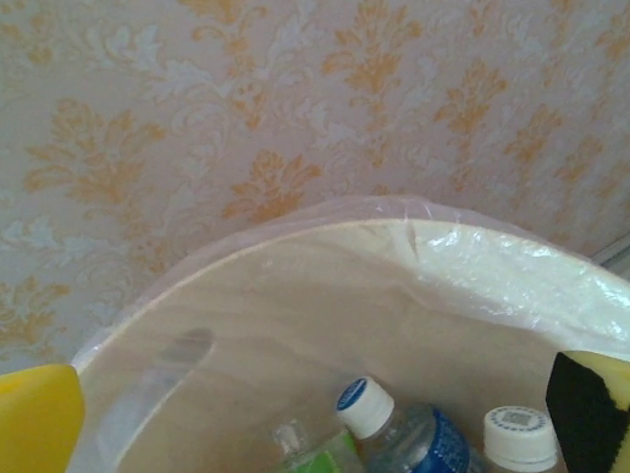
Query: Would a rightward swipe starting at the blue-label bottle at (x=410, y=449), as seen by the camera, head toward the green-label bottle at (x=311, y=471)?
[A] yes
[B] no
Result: [B]
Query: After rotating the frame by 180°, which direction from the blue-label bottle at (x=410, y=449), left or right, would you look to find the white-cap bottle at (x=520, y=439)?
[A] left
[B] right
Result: [A]
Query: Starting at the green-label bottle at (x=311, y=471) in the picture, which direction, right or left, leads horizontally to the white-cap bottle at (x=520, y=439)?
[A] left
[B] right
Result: [B]
